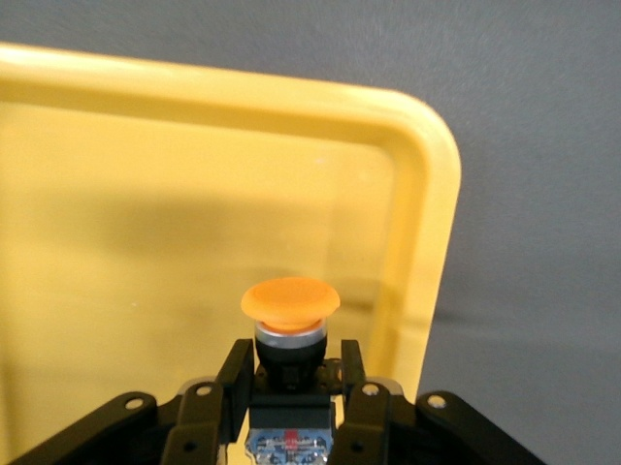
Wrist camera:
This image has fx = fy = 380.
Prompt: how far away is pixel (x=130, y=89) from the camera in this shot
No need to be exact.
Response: About 16 centimeters.

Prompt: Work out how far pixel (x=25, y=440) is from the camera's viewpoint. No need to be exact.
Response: Somewhere near 24 centimeters.

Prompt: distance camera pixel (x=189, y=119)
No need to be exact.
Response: Approximately 18 centimeters.

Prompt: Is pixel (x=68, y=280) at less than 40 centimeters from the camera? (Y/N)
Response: Y

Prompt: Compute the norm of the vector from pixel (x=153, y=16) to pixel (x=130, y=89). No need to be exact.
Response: It's about 4 centimeters.

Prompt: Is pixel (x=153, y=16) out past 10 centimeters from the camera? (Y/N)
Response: Y

